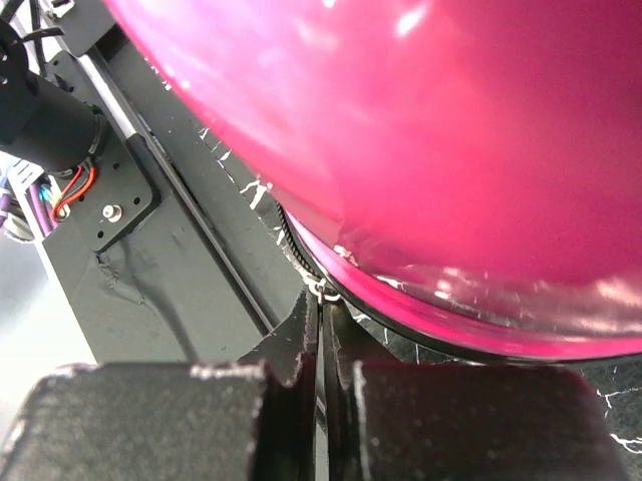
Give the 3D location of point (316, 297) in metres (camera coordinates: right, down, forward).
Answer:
(-0.003, 0.017, 0.130)

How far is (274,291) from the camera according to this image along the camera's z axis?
0.273 metres

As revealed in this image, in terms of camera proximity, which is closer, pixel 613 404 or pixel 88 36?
pixel 613 404

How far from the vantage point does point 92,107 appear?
324 mm

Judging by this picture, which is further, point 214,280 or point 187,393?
point 214,280

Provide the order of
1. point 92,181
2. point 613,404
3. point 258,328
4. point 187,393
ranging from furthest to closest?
1. point 92,181
2. point 258,328
3. point 613,404
4. point 187,393

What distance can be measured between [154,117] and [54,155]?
8.5cm

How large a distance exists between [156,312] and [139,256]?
0.154ft

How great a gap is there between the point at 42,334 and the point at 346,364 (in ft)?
1.081

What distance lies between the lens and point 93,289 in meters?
0.302

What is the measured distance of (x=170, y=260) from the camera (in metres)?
0.289

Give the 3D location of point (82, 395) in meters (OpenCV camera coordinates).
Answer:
(-0.020, 0.013, 0.032)

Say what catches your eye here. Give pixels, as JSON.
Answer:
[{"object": "pink shell", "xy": [451, 120]}]

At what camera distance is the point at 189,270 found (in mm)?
283

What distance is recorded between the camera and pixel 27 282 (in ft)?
1.066

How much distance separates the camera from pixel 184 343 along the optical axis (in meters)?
0.271

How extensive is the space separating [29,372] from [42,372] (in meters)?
0.014

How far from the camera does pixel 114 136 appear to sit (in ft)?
1.051
